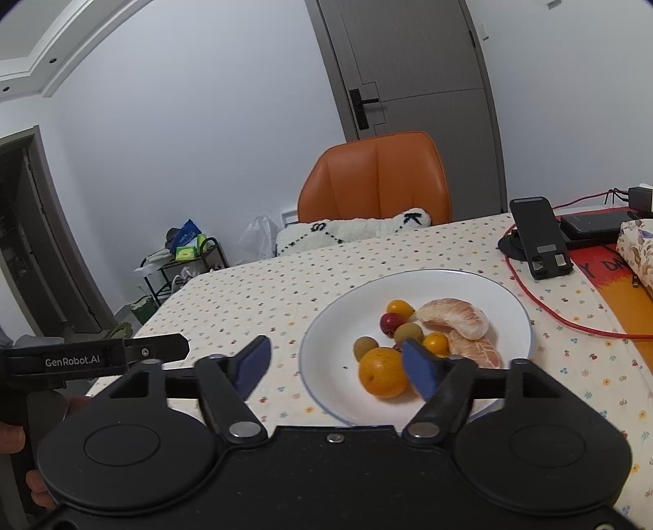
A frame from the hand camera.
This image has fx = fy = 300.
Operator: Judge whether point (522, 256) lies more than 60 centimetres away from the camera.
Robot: No
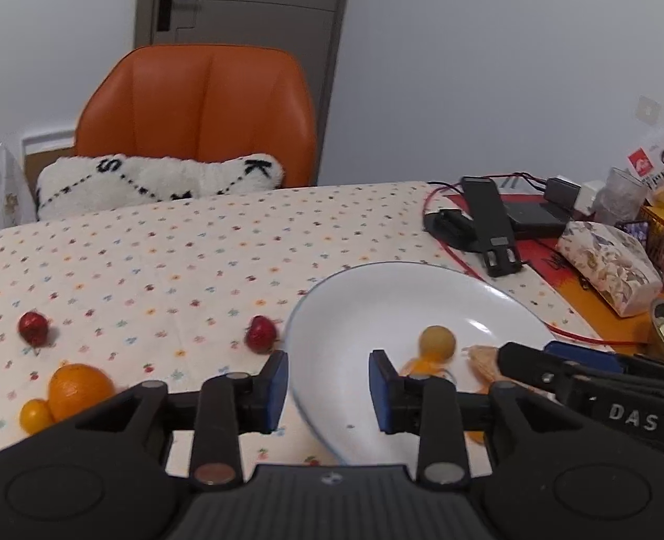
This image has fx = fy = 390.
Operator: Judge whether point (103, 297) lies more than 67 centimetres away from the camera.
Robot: No
